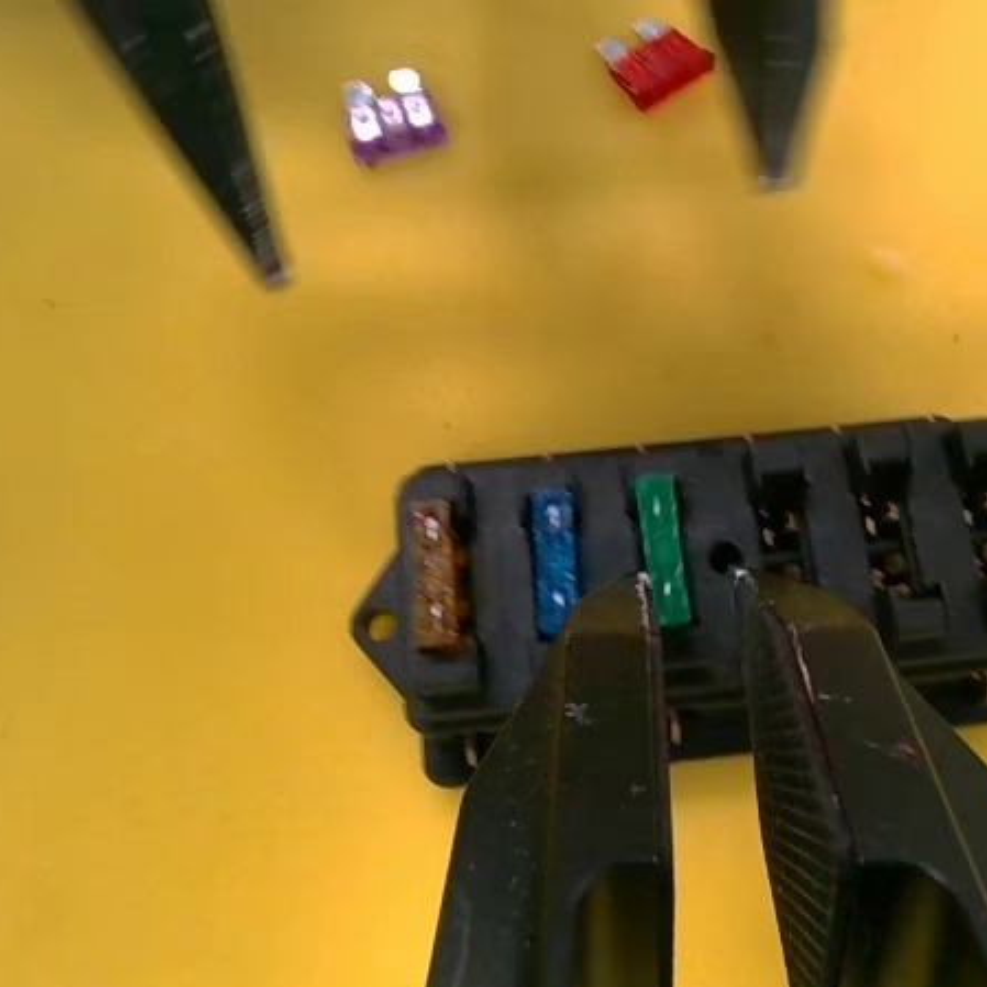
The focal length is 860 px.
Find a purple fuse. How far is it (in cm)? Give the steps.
Pixel: (392, 117)
Opposite edges: (346, 128), (433, 102)
Apparent size = √((433 − 346)² + (128 − 102)²) = 91 px
Actual size ≈ 1.8 cm
Depth = focal length × actual size / apparent size = 860 × 1.8 / 91 = 17.0 cm
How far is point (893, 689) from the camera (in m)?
0.07
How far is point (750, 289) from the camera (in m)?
0.17
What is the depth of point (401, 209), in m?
0.17
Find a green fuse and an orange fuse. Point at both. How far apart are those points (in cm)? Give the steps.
Green fuse: at (664, 548), depth ≈ 12.1 cm
Orange fuse: at (436, 577), depth ≈ 11.7 cm
Gap across the image ≈ 3.1 cm
Depth gap = 12.1 − 11.7 = 0.4 cm
Straight-line distance = √(gap across the image² + depth gap²) = √(3.1² + 0.4²) = 3.1 cm
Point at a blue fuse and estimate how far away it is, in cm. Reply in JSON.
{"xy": [552, 561], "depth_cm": 12.1}
